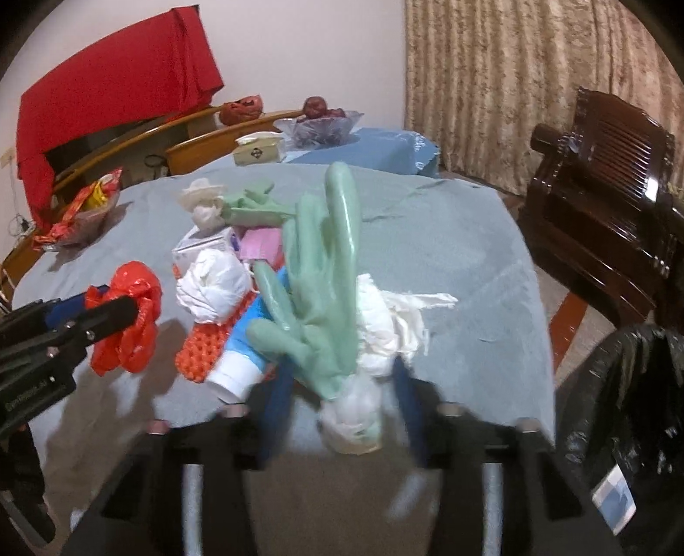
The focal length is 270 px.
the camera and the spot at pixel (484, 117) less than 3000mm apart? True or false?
true

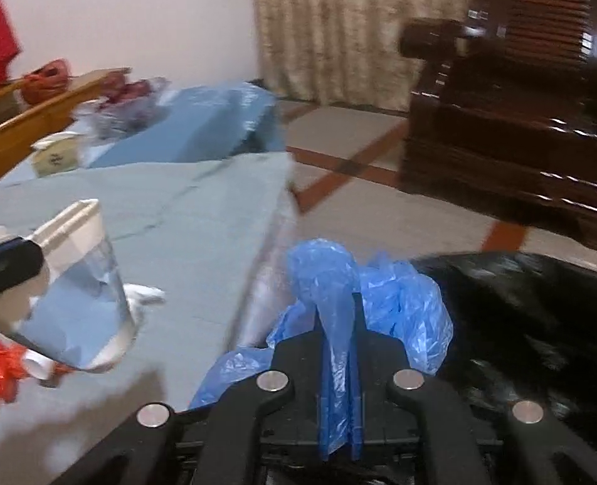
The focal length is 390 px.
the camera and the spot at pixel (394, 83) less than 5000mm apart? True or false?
true

